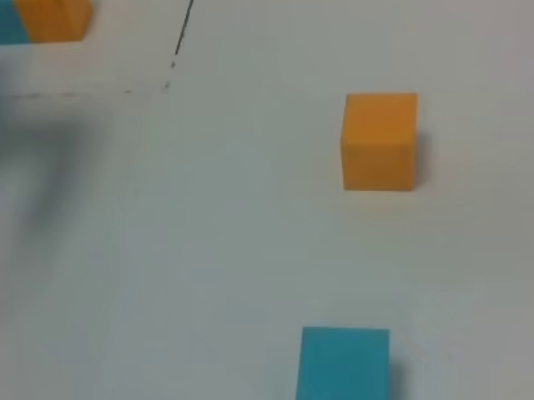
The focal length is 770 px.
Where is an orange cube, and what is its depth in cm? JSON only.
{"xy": [379, 141], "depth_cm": 43.3}
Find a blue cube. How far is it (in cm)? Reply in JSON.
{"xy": [342, 383], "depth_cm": 35.3}
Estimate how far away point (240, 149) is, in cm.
51.0
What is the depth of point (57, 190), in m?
0.520
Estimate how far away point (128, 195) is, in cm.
50.4
